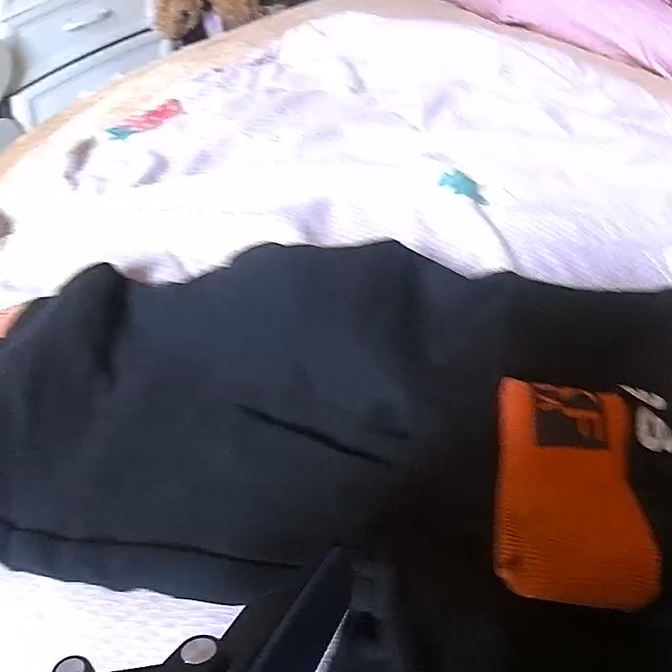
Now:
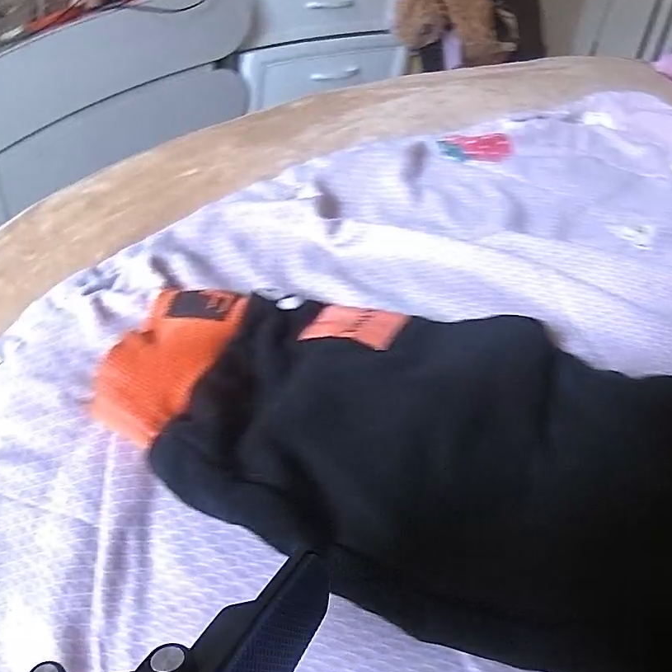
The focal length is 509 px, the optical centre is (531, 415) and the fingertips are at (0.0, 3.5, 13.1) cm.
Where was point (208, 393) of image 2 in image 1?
out of view
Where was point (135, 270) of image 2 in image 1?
out of view
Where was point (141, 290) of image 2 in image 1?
out of view
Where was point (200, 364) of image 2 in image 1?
out of view
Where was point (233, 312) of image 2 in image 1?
out of view
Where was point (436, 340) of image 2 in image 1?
[36, 312]
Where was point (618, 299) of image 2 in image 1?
[231, 214]
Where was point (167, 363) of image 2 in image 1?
out of view
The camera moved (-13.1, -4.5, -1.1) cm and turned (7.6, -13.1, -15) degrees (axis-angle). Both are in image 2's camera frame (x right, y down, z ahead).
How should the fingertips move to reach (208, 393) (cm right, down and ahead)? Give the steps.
Same point in image 1: out of view, so can't triangulate
Depth by eye ≈ 16.5 cm
Right of the camera ≈ -12.2 cm
Down from the camera ≈ -0.8 cm
Offset = (right, down, depth) − fingertips = (-12.2, -0.8, 16.5) − (0.0, 3.5, 13.1) = (-12.2, -4.3, 3.4) cm
Between the fingers? no
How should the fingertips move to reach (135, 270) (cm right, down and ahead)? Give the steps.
Same point in image 1: out of view, so can't triangulate
Depth by eye ≈ 19.0 cm
Right of the camera ≈ -19.8 cm
Down from the camera ≈ -7.3 cm
Offset = (right, down, depth) − fingertips = (-19.8, -7.3, 19.0) − (0.0, 3.5, 13.1) = (-19.8, -10.8, 5.9) cm
Between the fingers? no
